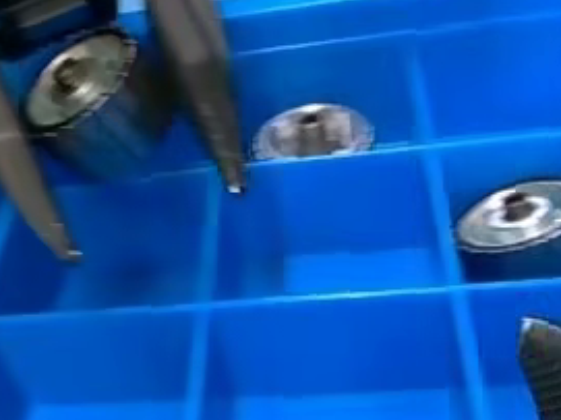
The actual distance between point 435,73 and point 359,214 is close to 51 millimeters.
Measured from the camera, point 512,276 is 192 millimeters away.
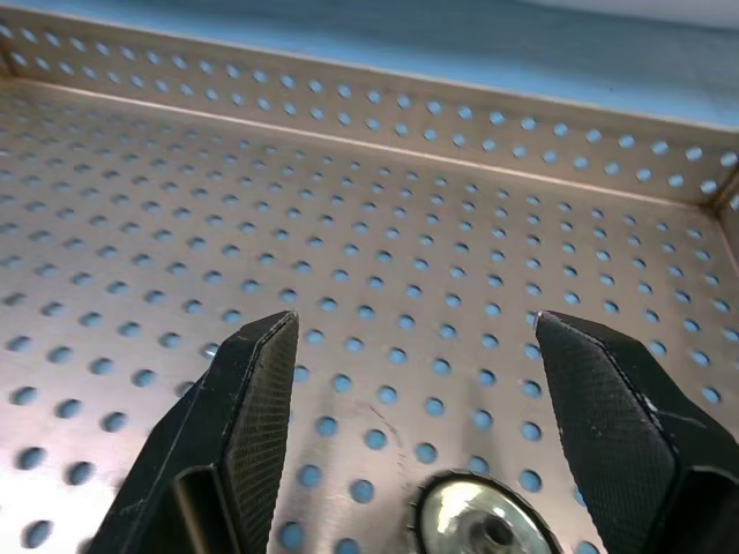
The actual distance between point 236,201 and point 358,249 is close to 67 millimeters.
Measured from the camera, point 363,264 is 205 millimeters away.
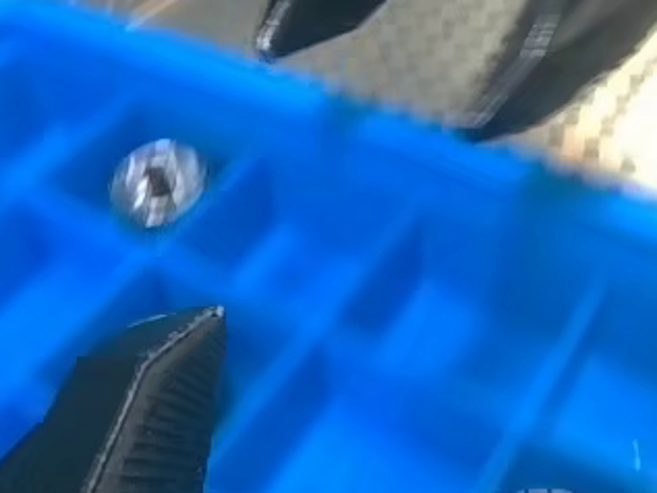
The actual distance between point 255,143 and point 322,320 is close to 66 millimeters.
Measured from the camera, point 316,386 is 208 millimeters away.
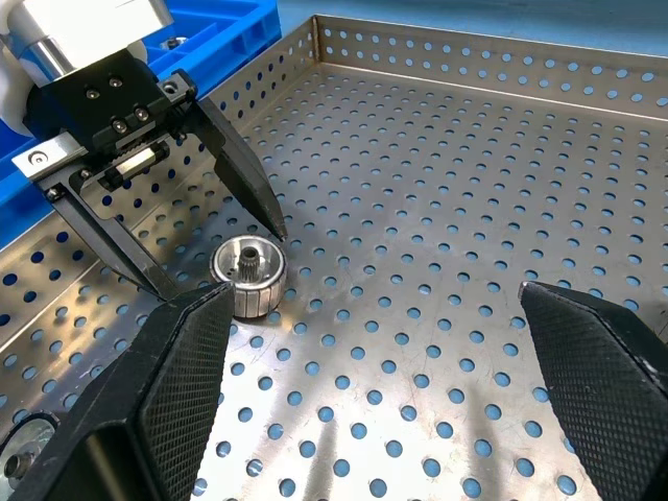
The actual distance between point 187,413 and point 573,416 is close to 74 millimeters.
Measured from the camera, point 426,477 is 163 millimeters away.
